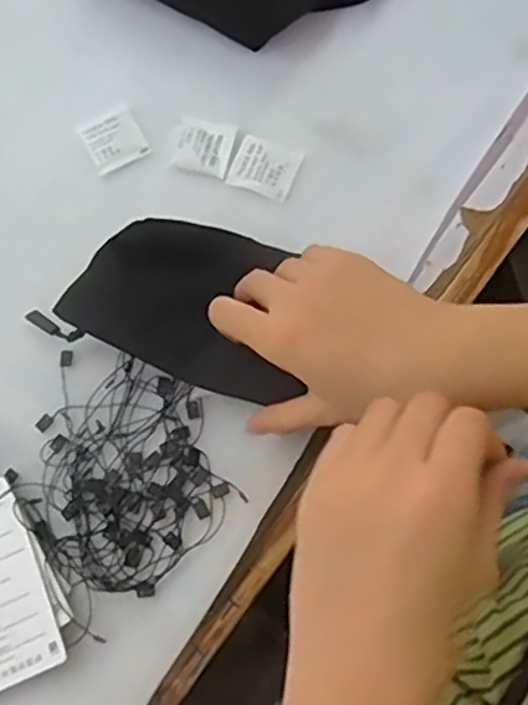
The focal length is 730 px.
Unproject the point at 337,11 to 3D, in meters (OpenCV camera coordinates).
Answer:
(0.053, -0.245, 0.514)

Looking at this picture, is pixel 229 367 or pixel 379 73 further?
pixel 379 73

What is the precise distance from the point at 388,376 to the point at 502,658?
0.138 m

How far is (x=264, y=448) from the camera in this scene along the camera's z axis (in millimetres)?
439

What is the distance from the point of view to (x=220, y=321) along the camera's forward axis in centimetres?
39.0

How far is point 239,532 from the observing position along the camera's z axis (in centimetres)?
42.8

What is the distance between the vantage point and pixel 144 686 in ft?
1.357

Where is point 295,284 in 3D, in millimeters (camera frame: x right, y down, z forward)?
(16, -36, 384)

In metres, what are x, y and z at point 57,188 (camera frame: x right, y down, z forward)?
(-0.140, -0.111, 0.483)

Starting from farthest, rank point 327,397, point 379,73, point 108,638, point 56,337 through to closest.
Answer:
point 379,73, point 56,337, point 108,638, point 327,397

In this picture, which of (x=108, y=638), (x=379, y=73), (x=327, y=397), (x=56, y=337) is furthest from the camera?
(x=379, y=73)

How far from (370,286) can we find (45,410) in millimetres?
215

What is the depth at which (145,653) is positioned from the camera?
0.414m

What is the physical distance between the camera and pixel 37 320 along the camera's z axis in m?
0.458

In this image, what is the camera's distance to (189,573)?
0.422m

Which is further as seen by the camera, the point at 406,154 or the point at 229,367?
the point at 406,154

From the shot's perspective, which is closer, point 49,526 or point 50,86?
point 49,526

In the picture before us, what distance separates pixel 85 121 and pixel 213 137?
8.9cm

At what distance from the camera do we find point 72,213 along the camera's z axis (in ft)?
1.571

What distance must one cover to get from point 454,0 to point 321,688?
46.1cm

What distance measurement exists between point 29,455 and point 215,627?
148 millimetres

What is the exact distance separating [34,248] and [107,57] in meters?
0.147

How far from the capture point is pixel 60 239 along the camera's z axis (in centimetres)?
47.4
